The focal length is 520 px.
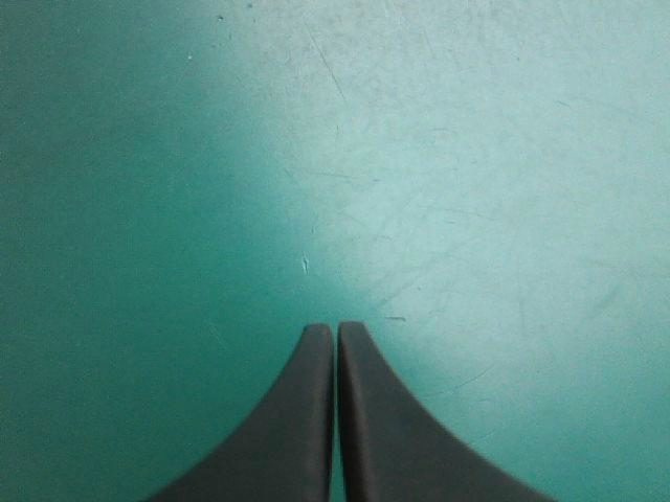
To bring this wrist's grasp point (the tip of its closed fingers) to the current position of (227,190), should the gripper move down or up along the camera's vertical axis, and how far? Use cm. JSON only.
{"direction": "up", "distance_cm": 4.8}

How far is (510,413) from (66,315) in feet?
0.669

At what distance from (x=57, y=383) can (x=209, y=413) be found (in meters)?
0.070

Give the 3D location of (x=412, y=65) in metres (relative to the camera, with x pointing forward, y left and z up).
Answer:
(0.253, -0.040, 0.078)

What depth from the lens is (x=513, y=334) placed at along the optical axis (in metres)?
0.236

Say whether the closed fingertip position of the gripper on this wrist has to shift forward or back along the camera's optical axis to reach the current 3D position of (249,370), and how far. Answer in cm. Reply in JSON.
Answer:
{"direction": "forward", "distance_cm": 11.4}

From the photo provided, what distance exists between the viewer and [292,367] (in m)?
0.094

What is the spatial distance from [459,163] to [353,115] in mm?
55

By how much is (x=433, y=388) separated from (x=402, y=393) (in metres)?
0.158

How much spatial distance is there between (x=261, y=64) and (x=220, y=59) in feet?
0.066

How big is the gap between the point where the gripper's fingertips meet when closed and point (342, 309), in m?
0.118

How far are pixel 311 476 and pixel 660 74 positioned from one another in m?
0.269

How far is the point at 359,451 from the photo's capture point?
0.071 meters

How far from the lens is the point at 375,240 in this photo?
242 millimetres

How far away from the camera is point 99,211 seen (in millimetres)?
243

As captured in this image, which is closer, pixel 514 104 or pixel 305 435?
pixel 305 435

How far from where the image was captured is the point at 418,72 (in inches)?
9.92

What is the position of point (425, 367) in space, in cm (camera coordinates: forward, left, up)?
(23.4, -4.3, -6.4)

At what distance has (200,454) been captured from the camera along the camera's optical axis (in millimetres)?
228

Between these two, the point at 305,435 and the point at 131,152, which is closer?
the point at 305,435

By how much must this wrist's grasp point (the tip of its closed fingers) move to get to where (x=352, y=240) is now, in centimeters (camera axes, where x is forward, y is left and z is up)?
(12.2, -0.9, 2.4)

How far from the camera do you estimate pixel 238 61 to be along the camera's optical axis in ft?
0.831

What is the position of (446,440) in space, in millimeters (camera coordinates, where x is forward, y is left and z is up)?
(72, -16, -30)

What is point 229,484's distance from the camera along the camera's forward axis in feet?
0.200

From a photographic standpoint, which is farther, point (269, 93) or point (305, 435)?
point (269, 93)
